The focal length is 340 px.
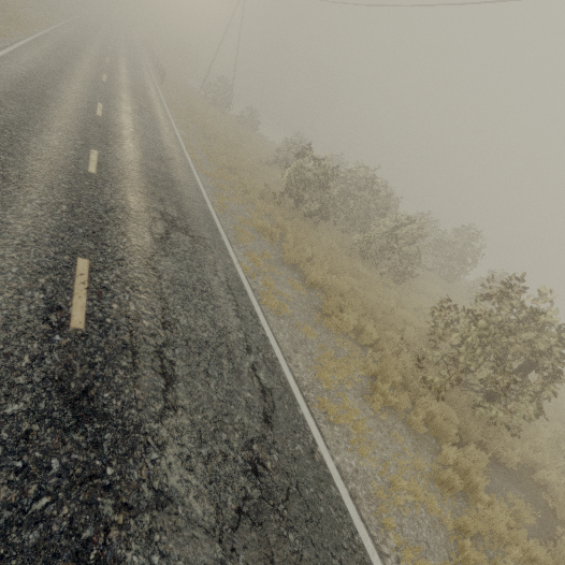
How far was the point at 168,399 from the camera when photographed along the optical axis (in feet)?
15.0

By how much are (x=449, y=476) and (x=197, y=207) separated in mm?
9488

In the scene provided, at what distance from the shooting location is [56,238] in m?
6.08

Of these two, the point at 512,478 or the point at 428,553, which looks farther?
the point at 512,478

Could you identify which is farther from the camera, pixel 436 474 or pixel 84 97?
pixel 84 97

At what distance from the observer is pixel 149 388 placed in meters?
4.57

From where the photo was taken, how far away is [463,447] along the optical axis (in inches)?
327

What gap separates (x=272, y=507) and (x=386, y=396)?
428cm

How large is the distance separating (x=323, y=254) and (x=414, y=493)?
9005mm

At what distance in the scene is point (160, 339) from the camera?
5398 mm

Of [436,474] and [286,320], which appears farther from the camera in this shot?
[286,320]

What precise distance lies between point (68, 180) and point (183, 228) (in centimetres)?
278

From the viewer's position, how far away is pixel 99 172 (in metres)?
9.16

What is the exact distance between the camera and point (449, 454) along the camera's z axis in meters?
6.85

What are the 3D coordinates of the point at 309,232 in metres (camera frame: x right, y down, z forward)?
(1.19, -2.19, 15.36)

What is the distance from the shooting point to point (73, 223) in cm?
670

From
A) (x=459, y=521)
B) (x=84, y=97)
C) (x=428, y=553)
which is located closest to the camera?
(x=428, y=553)

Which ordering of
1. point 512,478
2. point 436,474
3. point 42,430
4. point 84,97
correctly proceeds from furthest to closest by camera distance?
point 84,97 → point 512,478 → point 436,474 → point 42,430

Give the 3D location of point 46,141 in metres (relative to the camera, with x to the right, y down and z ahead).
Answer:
(-6.27, -3.74, 9.10)

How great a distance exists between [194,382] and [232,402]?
0.65 m

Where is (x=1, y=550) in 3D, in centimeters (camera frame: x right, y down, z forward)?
(-227, 216, 264)

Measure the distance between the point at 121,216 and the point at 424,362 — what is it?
9.10 metres
